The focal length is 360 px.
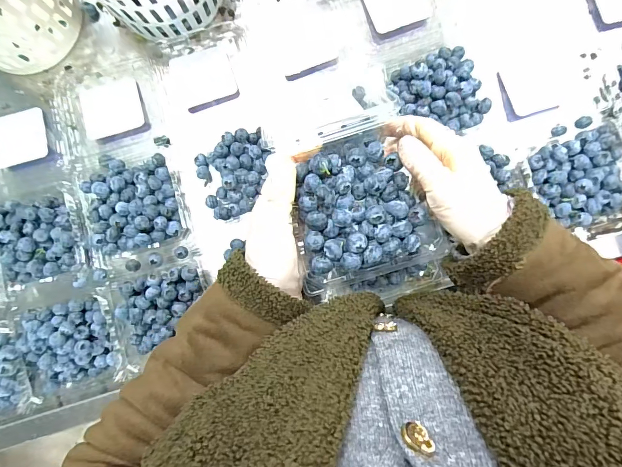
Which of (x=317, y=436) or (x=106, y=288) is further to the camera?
(x=106, y=288)

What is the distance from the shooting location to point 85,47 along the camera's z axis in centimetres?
44.6

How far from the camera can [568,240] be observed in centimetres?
24.7

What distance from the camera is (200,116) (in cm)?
43.7

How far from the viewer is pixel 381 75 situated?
1.371 feet

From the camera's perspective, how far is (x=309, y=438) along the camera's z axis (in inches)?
6.49

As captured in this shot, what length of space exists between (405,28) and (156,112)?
316 millimetres

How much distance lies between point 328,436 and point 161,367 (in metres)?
0.170

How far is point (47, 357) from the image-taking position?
0.413m

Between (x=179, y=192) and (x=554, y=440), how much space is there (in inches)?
15.37

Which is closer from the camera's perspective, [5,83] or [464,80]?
[464,80]

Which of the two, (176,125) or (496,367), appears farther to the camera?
(176,125)

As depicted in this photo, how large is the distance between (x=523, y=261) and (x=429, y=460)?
0.146 meters

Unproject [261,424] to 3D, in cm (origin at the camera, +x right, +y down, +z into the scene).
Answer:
(-2.5, 9.7, 18.1)

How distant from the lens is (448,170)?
0.264m

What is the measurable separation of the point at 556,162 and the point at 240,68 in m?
0.382

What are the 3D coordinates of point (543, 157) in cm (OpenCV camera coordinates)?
(25.7, -8.4, 39.3)

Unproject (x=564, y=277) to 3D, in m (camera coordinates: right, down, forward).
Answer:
(0.172, 0.030, 0.242)

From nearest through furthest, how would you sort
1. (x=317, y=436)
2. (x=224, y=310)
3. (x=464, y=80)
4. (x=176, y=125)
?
(x=317, y=436) < (x=224, y=310) < (x=464, y=80) < (x=176, y=125)

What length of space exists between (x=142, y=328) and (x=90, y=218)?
0.139m

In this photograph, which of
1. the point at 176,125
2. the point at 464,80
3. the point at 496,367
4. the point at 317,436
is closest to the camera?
the point at 317,436

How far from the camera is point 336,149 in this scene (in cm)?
29.4

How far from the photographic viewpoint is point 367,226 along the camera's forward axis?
29.0 centimetres
